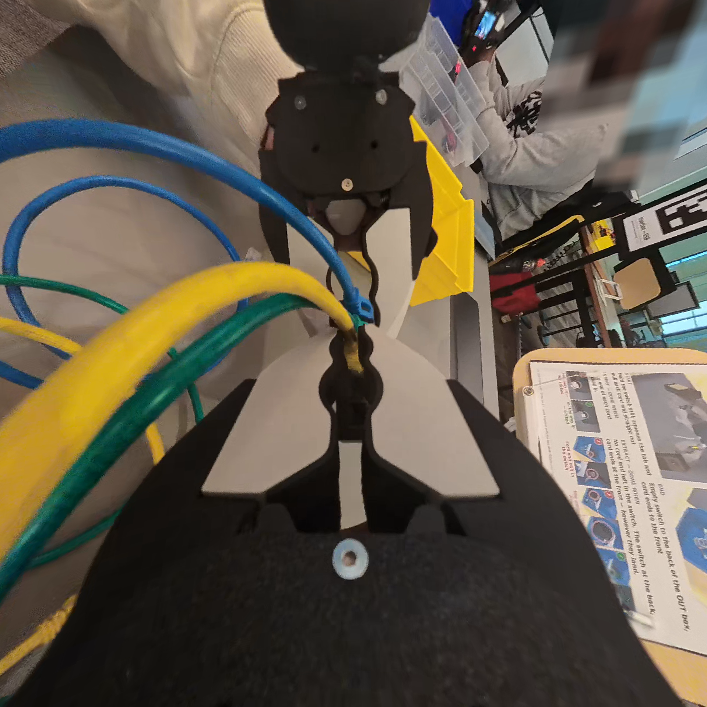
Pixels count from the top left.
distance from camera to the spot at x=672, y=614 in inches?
10.8

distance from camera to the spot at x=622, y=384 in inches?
14.7

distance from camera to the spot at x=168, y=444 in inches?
9.0

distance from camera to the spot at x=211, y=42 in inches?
7.8

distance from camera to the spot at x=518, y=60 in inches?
138.6

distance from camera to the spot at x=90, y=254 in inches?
8.8

